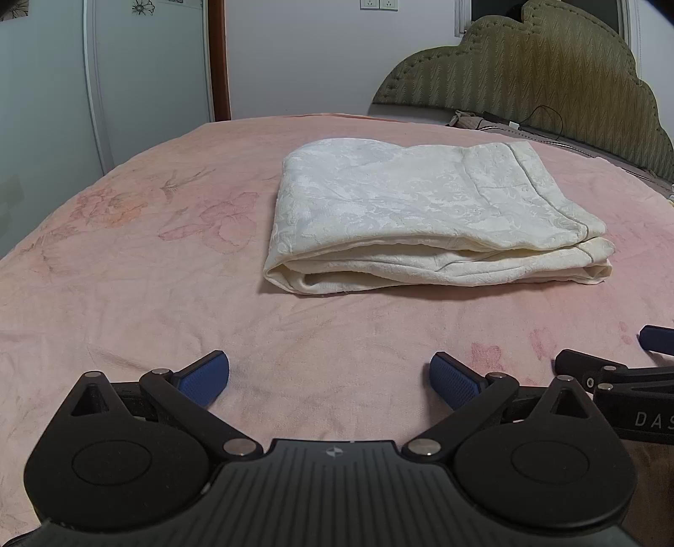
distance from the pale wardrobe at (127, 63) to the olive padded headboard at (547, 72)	176.4 cm
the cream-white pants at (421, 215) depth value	17.4 cm
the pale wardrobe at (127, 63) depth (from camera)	67.4 cm
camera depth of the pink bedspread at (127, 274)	18.9 cm
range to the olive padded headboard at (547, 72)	100.5 cm
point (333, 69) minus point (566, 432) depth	118.0 cm
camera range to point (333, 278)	18.2 cm
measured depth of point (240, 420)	12.0 cm
